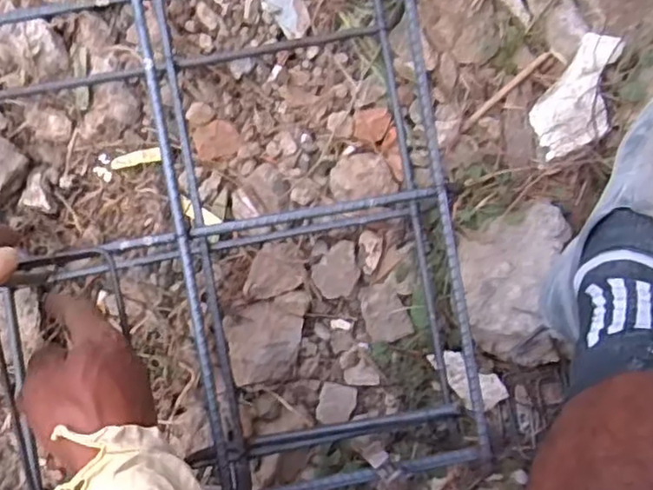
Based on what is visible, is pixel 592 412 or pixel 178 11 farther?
pixel 178 11

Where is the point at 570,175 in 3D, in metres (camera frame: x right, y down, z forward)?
(0.243, -0.069, 0.657)

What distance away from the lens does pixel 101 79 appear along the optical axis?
0.641 metres

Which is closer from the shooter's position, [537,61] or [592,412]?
[592,412]

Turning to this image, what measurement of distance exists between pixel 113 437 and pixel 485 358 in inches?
16.60

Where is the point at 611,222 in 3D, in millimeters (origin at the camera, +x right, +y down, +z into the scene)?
(227, -18, 526)

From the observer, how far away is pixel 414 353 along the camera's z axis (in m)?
0.670

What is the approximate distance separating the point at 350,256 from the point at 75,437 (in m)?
0.353

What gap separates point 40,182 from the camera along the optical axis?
628 mm

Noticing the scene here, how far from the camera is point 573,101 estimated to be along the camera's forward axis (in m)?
0.632

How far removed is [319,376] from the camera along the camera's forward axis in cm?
67.7

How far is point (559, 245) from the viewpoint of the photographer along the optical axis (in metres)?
0.621

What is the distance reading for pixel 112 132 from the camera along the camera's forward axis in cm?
65.1

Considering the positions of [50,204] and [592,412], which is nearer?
[592,412]

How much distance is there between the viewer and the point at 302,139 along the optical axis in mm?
664

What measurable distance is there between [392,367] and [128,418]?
35.1 centimetres

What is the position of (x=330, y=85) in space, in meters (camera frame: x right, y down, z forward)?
(0.004, -0.161, 0.669)

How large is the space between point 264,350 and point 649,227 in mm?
363

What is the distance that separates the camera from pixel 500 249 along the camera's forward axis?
628mm

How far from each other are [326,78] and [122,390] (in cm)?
39.8

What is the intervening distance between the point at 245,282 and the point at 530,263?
0.279 metres
